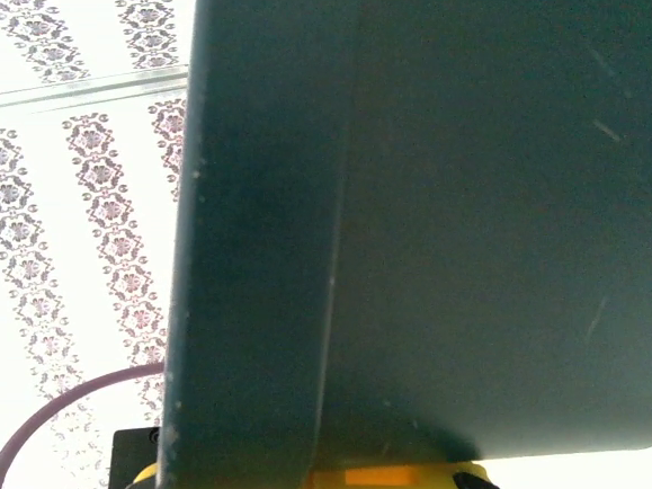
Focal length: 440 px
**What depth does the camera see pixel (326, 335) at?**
I'd say 6.4 centimeters.

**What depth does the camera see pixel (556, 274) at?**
I'd say 7.3 centimeters.

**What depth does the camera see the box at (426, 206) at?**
I'd say 6.7 centimeters.

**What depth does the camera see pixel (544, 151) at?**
I'd say 7.0 centimeters.

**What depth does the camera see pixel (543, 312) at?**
I'd say 7.4 centimeters.

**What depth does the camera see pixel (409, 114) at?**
I'd say 6.4 centimeters.

